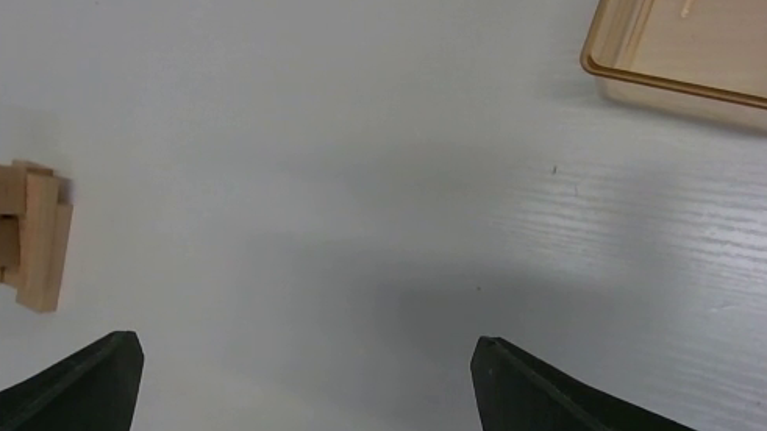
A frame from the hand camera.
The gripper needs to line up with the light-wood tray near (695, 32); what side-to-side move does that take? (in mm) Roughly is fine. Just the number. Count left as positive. -158
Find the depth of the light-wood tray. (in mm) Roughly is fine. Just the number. 244
